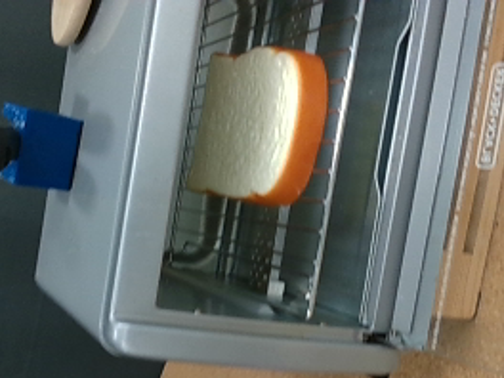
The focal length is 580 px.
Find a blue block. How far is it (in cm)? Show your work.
Position in the image: (44, 165)
Opposite edges: (31, 187), (43, 111)
Span in pixels = sqrt((43 - 31)^2 + (187 - 111)^2) = 77 px
Real span: about 5.0 cm
Depth = focal length * real span / span in pixels = 580 * 5.0 / 77 = 37.7 cm
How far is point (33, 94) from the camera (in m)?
0.610
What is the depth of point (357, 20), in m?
0.338
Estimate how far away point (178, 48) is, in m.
0.310
